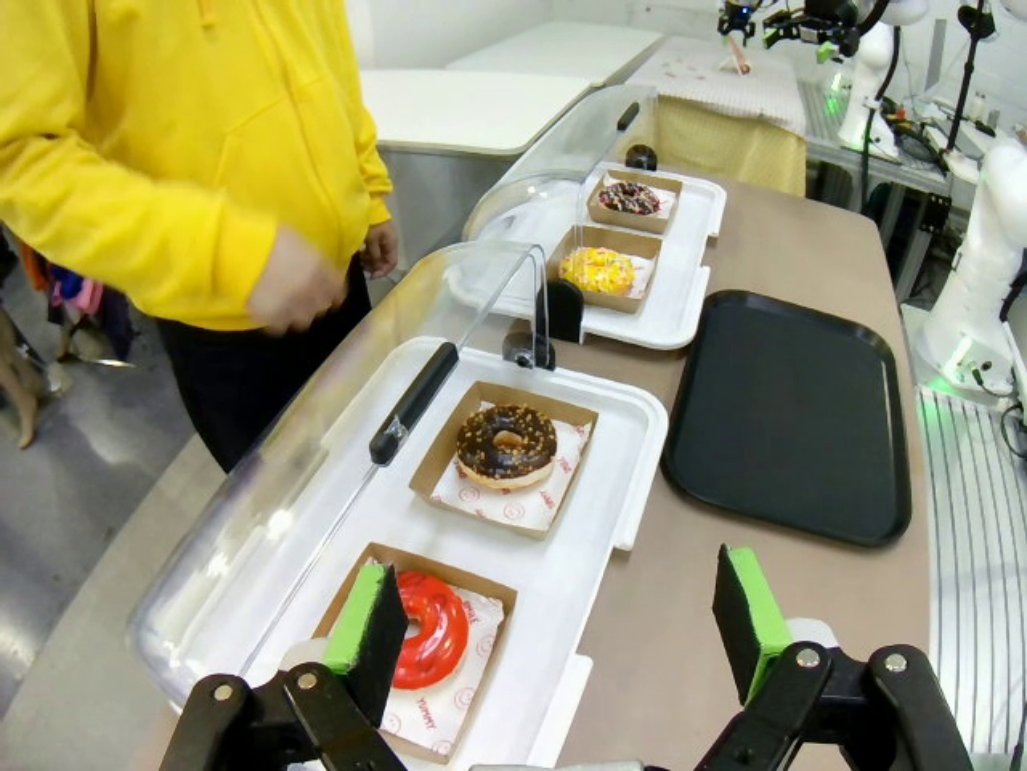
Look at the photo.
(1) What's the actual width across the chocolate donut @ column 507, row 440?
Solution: 88 mm
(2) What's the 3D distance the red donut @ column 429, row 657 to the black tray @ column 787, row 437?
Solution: 412 mm
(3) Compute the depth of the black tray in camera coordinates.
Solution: 559 mm
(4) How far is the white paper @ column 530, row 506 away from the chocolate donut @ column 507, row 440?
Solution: 64 mm
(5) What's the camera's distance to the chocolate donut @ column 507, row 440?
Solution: 530 mm
